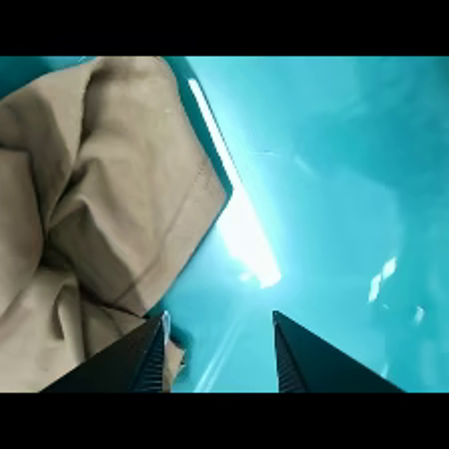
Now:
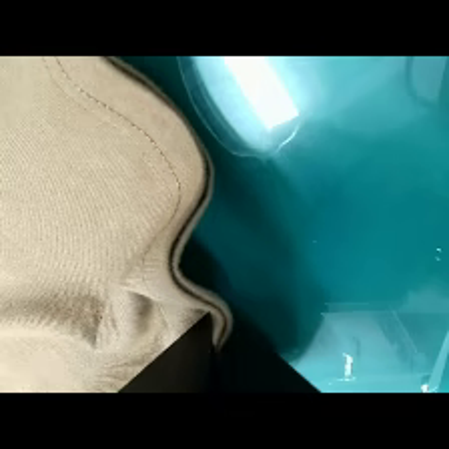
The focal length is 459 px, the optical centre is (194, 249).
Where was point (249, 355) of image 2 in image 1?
on the gripper
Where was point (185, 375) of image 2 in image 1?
on the gripper
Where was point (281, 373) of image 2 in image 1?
on the gripper
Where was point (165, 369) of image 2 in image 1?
on the gripper
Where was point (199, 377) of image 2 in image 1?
on the gripper
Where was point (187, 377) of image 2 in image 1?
on the gripper
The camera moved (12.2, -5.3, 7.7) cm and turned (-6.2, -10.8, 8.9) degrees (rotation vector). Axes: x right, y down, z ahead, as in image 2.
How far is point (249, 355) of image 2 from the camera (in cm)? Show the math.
Match in image 1: it moves with the camera, so can't triangulate
Estimated depth ≈ 12.2 cm
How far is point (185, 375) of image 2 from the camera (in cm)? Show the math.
Match in image 1: it moves with the camera, so can't triangulate
Estimated depth ≈ 11.3 cm
